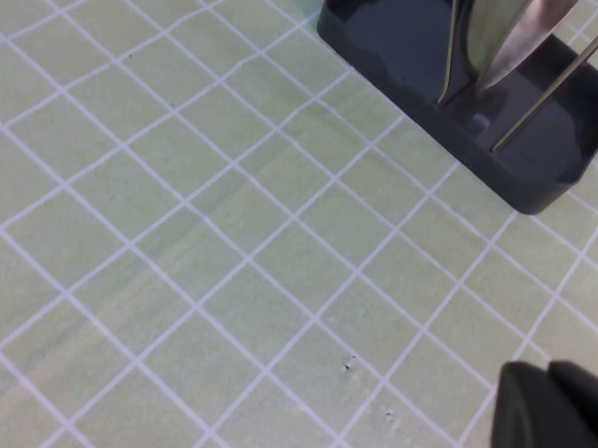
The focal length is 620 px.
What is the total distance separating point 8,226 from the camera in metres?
0.313

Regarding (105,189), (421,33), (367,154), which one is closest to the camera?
(105,189)

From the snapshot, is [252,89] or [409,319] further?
[252,89]

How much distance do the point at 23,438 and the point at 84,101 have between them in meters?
0.187

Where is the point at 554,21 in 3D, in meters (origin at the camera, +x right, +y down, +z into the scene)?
(0.169, -0.135, 0.422)

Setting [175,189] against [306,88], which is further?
[306,88]

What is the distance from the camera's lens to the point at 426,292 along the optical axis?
356 mm

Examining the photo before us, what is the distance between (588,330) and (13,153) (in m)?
0.340

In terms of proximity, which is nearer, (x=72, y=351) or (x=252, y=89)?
(x=72, y=351)

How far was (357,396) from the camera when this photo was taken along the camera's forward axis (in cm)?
31.6

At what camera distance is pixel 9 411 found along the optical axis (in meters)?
0.272

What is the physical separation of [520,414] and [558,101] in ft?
1.373

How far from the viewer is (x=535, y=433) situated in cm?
9.0

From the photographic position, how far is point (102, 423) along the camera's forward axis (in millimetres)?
279

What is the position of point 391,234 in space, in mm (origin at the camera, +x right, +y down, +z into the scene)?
(55, 6, 370)

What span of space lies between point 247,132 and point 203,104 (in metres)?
0.031

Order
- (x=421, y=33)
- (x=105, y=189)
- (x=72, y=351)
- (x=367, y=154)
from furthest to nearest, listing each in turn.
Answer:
(x=421, y=33)
(x=367, y=154)
(x=105, y=189)
(x=72, y=351)

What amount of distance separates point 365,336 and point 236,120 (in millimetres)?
152

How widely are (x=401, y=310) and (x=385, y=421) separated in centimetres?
6.3

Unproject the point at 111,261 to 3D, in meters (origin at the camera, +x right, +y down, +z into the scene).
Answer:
(-0.095, 0.019, 0.317)

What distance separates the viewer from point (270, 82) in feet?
1.325

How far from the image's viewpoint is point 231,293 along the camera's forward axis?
0.325 metres

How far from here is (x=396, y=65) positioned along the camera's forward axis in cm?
44.0
